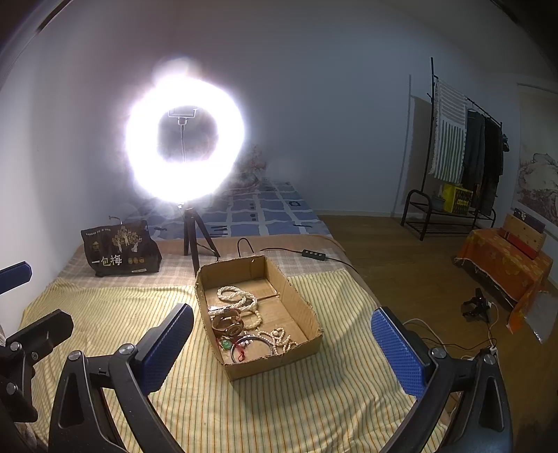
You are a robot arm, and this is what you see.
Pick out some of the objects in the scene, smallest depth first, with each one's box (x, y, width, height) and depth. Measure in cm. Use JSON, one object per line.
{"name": "striped towel", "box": [22, 269, 393, 184], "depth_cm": 25.3}
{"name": "white bead necklace", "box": [257, 328, 41, 27], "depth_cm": 36.6}
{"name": "brown bracelet", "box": [212, 309, 32, 29], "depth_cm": 38.8}
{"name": "white bead necklace", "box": [208, 286, 55, 44], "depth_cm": 42.5}
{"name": "cardboard box", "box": [196, 256, 127, 125], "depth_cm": 44.5}
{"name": "ring light", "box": [126, 75, 118, 128], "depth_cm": 46.4}
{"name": "black snack bag", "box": [81, 220, 81, 57], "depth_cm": 47.7}
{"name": "black clothes rack", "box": [400, 57, 102, 184], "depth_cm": 152.5}
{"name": "yellow plastic crate", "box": [443, 183, 30, 32], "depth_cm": 153.8}

